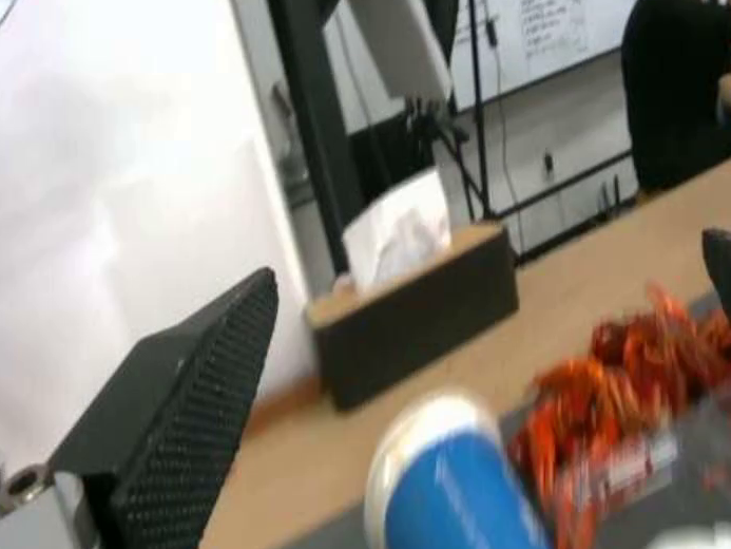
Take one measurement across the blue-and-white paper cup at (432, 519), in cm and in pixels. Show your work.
Actual size ≈ 8.0 cm
Edges: (371, 547), (517, 482)
Size in the image = √((517 - 371)² + (547 - 482)²) = 160 px
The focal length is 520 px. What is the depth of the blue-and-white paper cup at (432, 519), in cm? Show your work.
Distance from the camera = focal length · actual size / size in the image = 520 · 8.0 / 160 = 26.0 cm
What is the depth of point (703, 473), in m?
0.287
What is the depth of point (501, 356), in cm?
51.9
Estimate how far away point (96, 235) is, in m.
0.526
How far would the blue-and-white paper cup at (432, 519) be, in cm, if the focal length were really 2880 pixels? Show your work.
Distance from the camera = focal length · actual size / size in the image = 2880 · 8.0 / 160 = 144.0 cm
